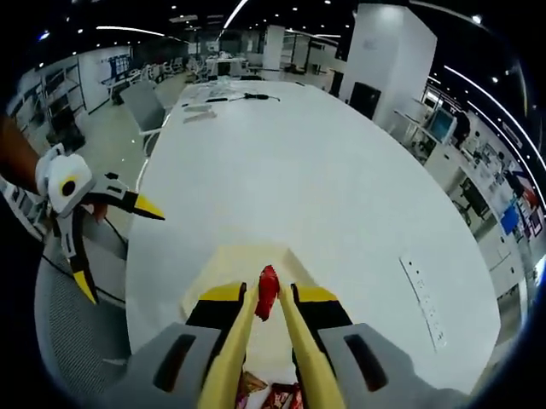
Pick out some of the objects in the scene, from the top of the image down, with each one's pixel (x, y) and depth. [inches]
gray office chair: [167, 70]; 171.4 in
gray office chair: [141, 99]; 35.6 in

